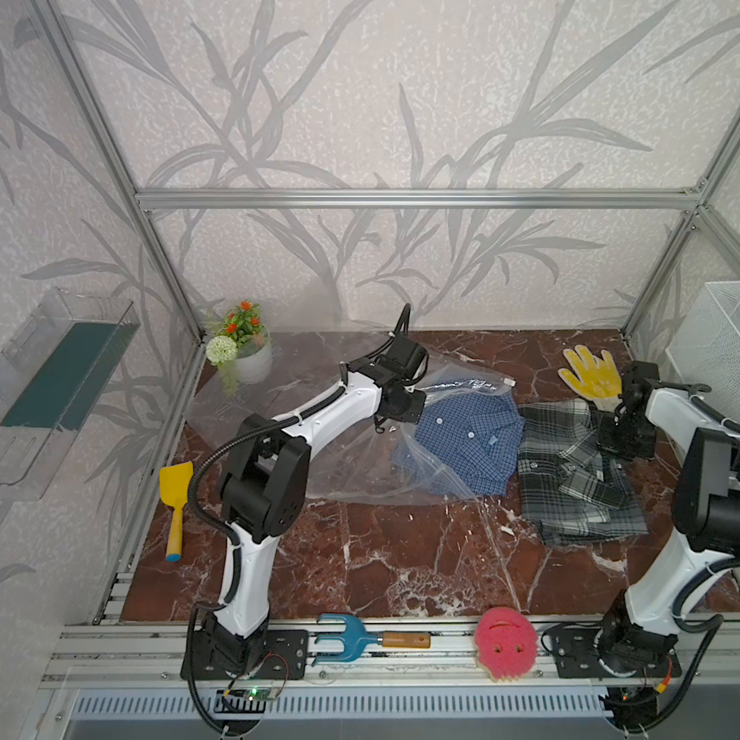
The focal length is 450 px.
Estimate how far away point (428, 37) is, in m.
0.76
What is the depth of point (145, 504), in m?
0.94
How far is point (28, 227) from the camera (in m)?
0.71
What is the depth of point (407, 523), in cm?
90.1
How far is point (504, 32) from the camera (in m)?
0.76
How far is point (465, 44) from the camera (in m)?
0.77
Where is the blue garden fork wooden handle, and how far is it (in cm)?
(357, 641), 74.5 cm
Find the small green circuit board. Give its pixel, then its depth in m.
(243, 692), 0.720 m
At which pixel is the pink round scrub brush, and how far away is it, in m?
(506, 640), 0.733 m
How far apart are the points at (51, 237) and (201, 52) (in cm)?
40.3
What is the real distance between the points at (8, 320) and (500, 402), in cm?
90.3
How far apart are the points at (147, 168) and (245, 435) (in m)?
0.72
